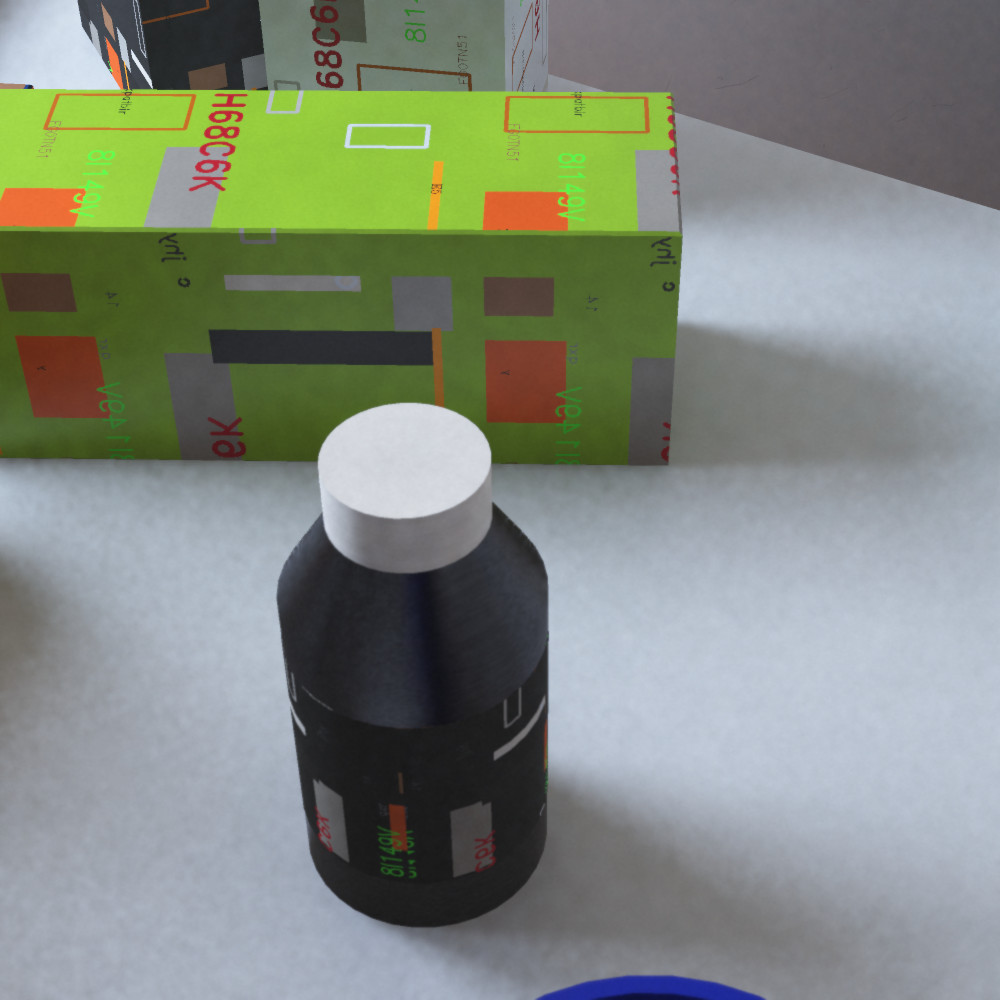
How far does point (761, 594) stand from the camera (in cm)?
44.9

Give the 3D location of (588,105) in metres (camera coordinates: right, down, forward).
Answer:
(0.022, -0.098, 0.474)

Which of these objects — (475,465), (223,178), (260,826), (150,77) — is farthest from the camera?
(150,77)

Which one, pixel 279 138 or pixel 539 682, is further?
pixel 279 138

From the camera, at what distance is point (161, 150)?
46.2cm

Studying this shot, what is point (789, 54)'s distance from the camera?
0.742m

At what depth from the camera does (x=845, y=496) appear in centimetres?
47.4

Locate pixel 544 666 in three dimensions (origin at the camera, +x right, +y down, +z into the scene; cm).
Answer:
(0.8, 3.1, 35.7)

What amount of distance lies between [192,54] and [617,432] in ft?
0.633

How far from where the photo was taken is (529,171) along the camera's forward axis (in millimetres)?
453

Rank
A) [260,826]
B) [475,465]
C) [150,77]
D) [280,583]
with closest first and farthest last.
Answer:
[475,465] < [280,583] < [260,826] < [150,77]

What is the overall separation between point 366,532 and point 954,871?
0.151m

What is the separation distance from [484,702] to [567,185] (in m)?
0.154

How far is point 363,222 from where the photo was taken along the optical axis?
43.8 centimetres

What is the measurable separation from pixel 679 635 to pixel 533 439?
68 millimetres

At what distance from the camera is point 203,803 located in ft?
1.333

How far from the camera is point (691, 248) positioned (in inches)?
21.71

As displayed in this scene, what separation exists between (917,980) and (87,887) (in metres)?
0.168

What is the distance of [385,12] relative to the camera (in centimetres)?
52.1

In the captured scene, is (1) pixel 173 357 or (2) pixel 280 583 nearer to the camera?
(2) pixel 280 583

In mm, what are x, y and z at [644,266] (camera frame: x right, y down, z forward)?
(33, -54, 440)

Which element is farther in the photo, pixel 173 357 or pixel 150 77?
pixel 150 77

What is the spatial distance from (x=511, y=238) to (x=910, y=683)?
0.135m
